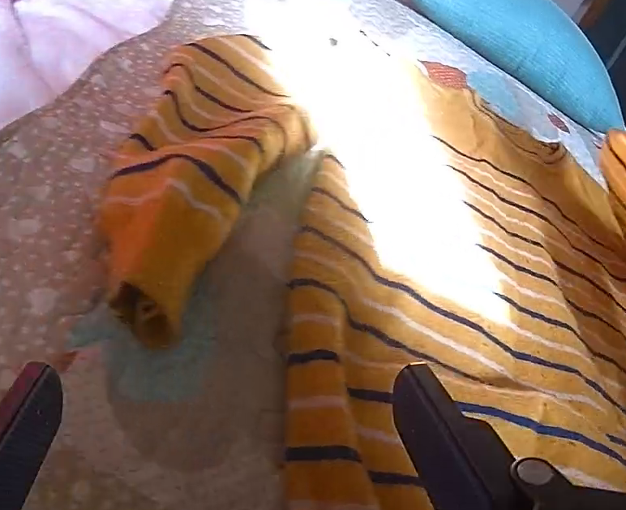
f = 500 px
Question: What's the 3D distance pixel column 611, row 327 to pixel column 70, row 129? [centimeters] Round it. Just the number.
Answer: 43

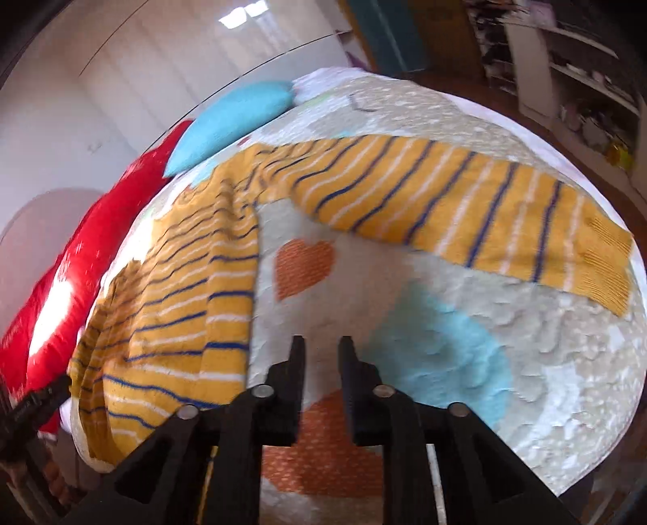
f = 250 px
Question: What's the 3D distance pixel column 409, row 251 to pixel column 418, row 110? [centimeters] Round it. Just the number.
Answer: 23

